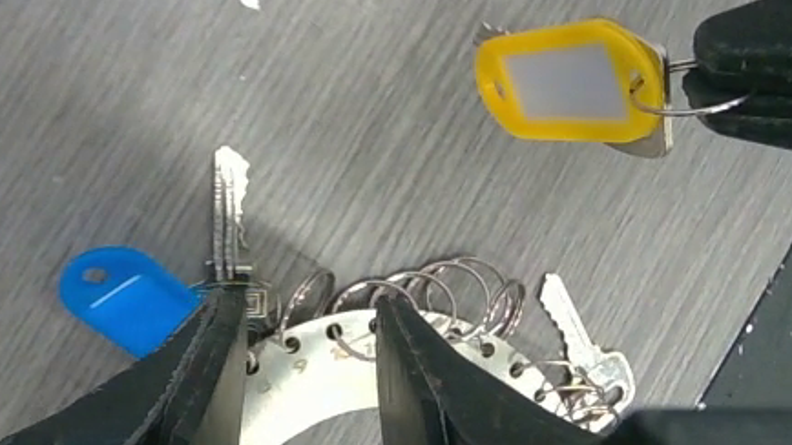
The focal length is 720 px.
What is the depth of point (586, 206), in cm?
20.9
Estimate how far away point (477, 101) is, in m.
0.193
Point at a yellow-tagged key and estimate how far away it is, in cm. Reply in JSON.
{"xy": [564, 82], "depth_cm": 12.8}
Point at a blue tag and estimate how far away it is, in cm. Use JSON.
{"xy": [114, 287], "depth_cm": 15.4}
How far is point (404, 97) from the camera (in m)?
0.187
